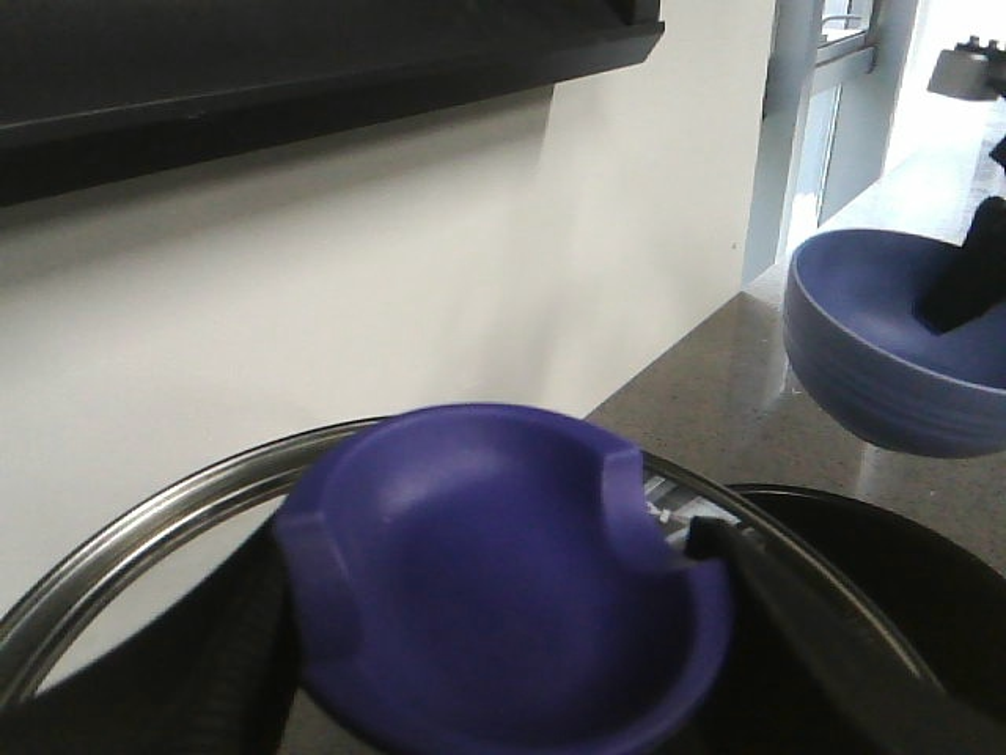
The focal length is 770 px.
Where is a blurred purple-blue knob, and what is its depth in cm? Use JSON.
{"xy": [503, 574], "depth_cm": 9.9}
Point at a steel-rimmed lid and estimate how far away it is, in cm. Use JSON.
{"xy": [142, 527], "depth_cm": 16.5}
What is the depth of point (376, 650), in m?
0.087
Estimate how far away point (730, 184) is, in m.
0.792
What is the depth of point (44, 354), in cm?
29.1
